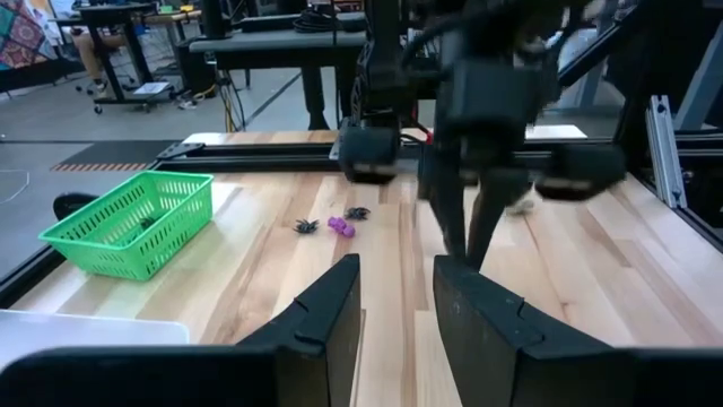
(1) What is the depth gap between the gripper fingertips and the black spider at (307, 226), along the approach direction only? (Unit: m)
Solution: 0.316 m
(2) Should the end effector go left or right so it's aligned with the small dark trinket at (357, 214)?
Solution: left
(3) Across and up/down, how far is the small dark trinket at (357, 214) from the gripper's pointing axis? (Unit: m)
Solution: 0.021 m left / 0.113 m down
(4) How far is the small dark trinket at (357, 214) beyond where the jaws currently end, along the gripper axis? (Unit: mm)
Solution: 338 mm
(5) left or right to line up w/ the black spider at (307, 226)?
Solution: left
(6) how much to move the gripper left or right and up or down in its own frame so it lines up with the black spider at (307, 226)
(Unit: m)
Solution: 0.081 m left / 0.120 m down
